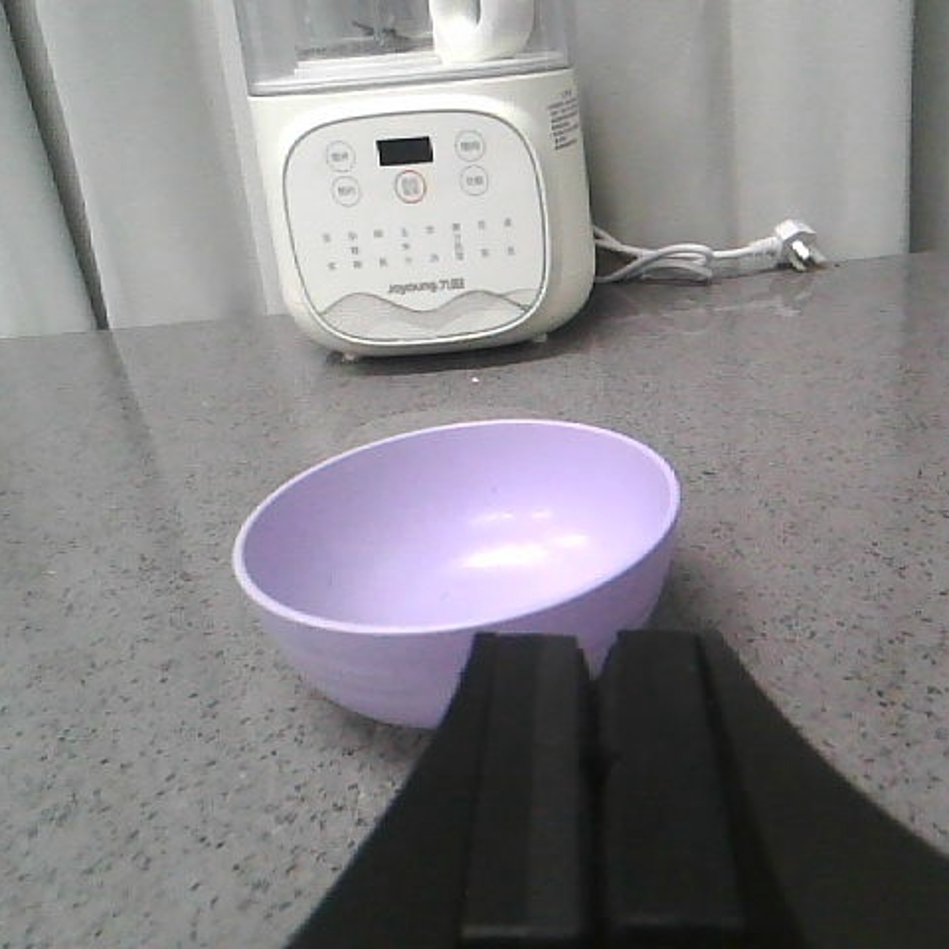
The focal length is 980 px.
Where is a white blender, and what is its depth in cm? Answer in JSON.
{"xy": [418, 123], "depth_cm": 54.5}
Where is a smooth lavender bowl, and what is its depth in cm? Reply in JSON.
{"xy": [418, 542], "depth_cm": 34.5}
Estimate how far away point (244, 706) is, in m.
0.32
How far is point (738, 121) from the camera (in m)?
0.75
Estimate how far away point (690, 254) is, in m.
0.74
